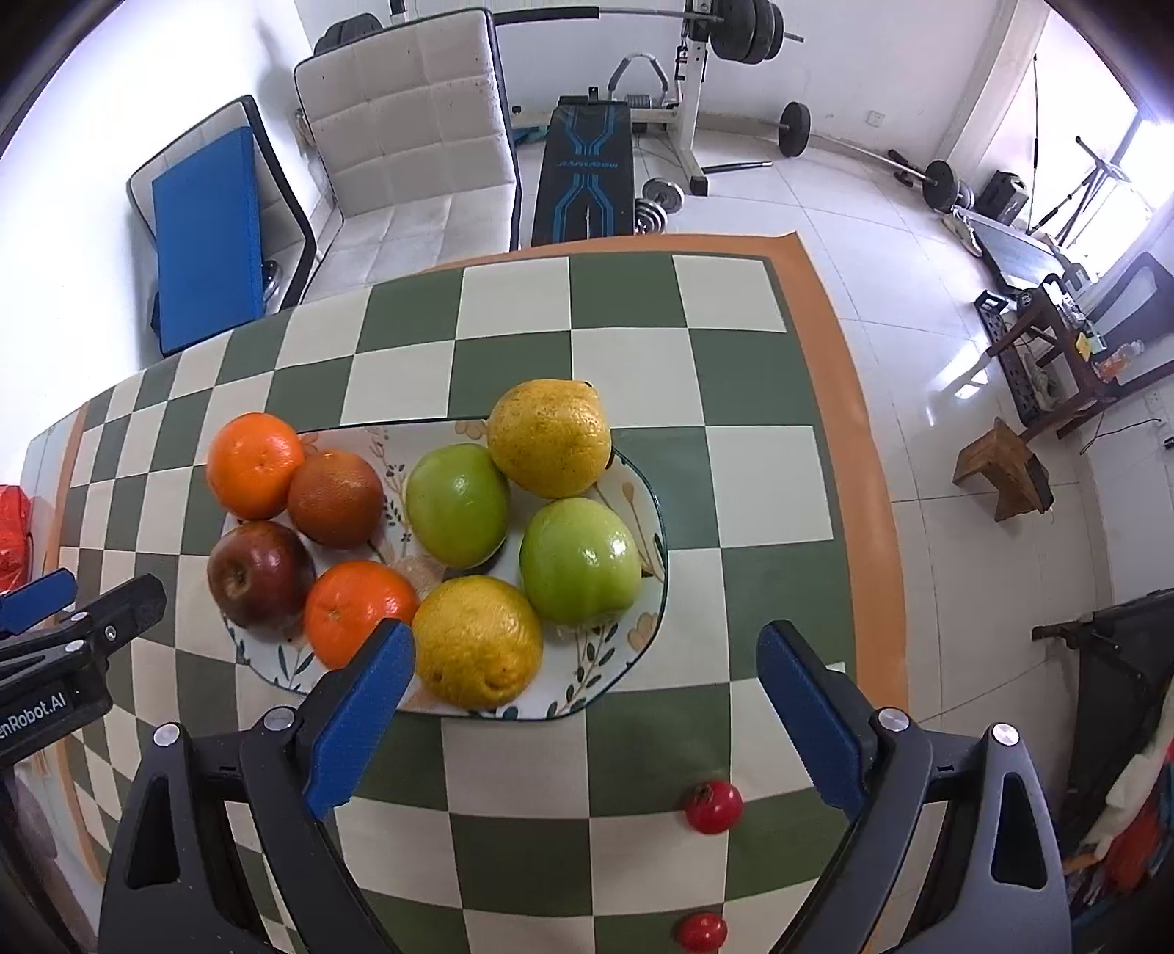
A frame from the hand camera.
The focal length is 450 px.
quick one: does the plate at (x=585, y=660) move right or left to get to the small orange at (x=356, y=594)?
left
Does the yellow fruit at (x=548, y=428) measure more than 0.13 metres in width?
no
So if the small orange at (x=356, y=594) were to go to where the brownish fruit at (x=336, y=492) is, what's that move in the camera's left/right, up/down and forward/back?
0.02 metres left, then 0.05 metres up, then 0.01 metres forward
